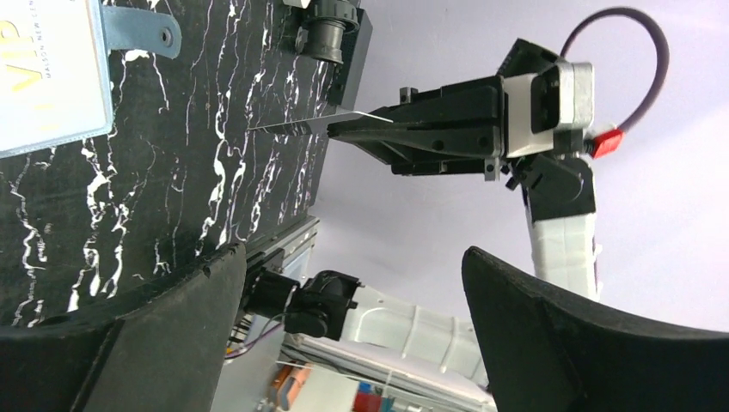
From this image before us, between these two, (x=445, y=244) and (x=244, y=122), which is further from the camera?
(x=445, y=244)

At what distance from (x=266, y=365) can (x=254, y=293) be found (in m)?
0.305

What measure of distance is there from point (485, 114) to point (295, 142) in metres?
0.333

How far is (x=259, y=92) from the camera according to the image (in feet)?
1.296

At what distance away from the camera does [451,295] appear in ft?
2.548

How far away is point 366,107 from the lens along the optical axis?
738 mm

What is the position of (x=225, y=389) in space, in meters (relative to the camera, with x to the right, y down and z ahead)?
(-0.195, 0.266, 0.545)

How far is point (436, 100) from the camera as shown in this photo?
27.9 cm

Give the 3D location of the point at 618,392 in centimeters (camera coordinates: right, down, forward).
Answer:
(4.4, 3.1, 6.2)

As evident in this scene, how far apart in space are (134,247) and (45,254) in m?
0.070

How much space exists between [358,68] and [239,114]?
14.66 inches

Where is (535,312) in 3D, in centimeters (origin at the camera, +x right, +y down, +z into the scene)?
(4.3, 2.5, 8.9)

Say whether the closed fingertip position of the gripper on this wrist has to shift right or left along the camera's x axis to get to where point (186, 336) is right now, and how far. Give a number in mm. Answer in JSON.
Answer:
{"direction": "left", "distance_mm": 44}

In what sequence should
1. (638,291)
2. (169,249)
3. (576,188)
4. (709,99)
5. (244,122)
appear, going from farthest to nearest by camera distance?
(638,291), (709,99), (244,122), (576,188), (169,249)

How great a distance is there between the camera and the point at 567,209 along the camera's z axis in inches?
13.98

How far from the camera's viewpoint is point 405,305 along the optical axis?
1.632 ft

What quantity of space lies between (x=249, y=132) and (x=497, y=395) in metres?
0.357

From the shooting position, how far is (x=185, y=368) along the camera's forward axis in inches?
3.89

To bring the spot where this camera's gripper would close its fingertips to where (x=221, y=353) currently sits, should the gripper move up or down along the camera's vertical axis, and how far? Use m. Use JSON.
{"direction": "down", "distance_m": 0.031}

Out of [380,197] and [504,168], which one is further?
[380,197]

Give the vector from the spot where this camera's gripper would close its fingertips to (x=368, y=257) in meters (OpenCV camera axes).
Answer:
(0.025, 0.084, 0.648)

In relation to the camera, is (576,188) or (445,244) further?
(445,244)

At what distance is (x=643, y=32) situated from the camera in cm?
61.8

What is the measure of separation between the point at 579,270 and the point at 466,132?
218 mm

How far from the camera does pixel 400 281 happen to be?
2.604 feet

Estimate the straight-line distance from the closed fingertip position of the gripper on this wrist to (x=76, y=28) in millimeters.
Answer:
159

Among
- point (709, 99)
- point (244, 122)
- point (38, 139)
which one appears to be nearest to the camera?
point (38, 139)
